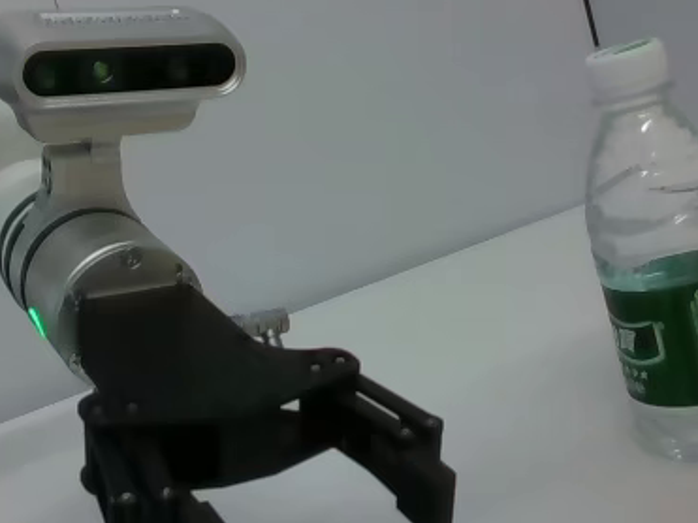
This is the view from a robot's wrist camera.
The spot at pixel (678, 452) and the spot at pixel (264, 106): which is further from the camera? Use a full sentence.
Looking at the spot at pixel (678, 452) and the spot at pixel (264, 106), the one further back is the spot at pixel (264, 106).
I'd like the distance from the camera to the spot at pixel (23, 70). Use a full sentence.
From the lens, the spot at pixel (23, 70) is about 32.8 cm away.
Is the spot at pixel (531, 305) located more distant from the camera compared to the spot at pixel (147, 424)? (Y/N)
Y.
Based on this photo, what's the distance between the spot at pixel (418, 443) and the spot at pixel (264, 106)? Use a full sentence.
The segment joining the spot at pixel (418, 443) and the spot at pixel (264, 106) has a length of 57.6 cm.
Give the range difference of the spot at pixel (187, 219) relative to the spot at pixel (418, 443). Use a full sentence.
Subtracting the depth of the spot at pixel (418, 443) from that of the spot at pixel (187, 219) gives 54.2 cm.
